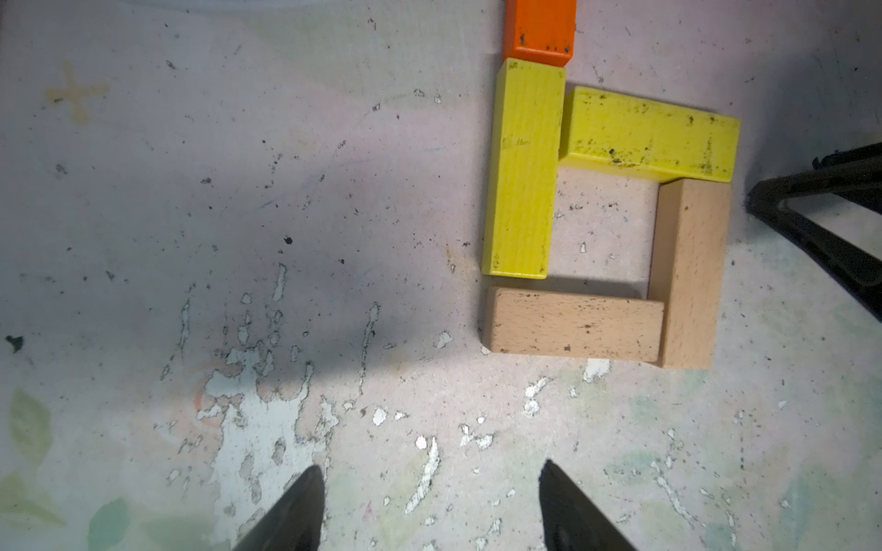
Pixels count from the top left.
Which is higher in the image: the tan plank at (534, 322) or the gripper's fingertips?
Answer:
the tan plank at (534, 322)
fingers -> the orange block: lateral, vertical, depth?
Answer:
4.7 cm to the right, 12.6 cm up, 10.8 cm forward
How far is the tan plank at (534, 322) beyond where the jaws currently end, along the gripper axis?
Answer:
6.2 cm
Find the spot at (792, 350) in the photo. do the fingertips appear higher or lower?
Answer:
lower
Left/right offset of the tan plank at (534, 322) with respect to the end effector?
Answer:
4.8 cm to the right
